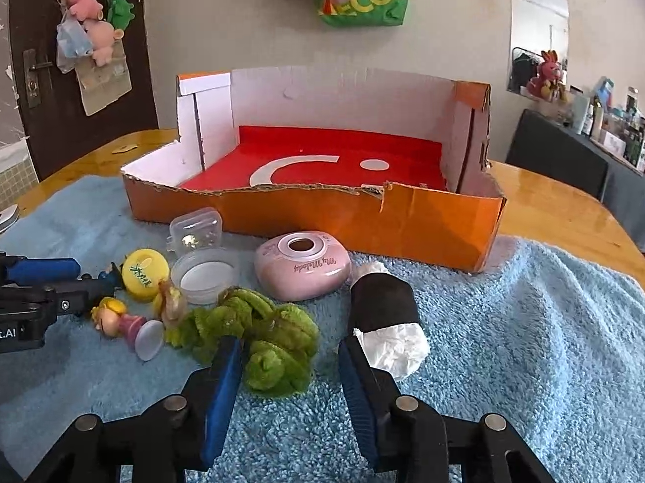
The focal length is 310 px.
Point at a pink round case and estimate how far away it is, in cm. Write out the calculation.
Location: (303, 265)
Edges: (257, 276), (348, 254)
Apparent size = √((348 − 257)² + (276 − 254)²) = 94 px
True size ≈ 4.9 cm
Distance from the camera = focal length × true size / apparent size = 310 × 4.9 / 94 = 16.2 cm
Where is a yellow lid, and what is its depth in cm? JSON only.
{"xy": [146, 269], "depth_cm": 16.3}
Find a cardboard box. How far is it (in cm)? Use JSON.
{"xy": [448, 227], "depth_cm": 15.0}
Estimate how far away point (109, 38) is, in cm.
85.3
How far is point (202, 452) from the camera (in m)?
0.060
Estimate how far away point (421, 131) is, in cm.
29.3
